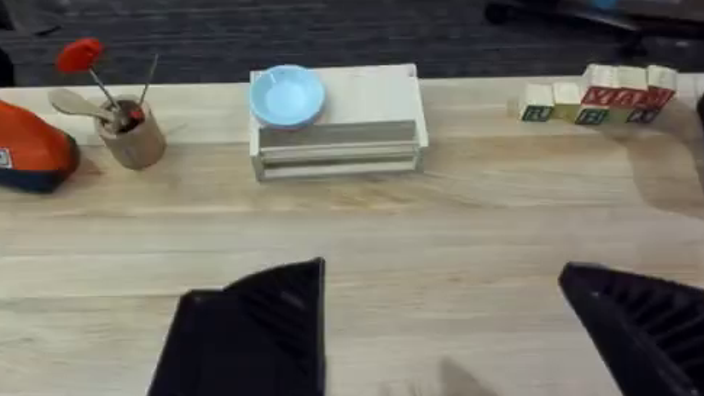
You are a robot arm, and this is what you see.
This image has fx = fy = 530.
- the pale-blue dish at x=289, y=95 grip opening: 7.9 cm
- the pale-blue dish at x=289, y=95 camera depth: 56.0 cm
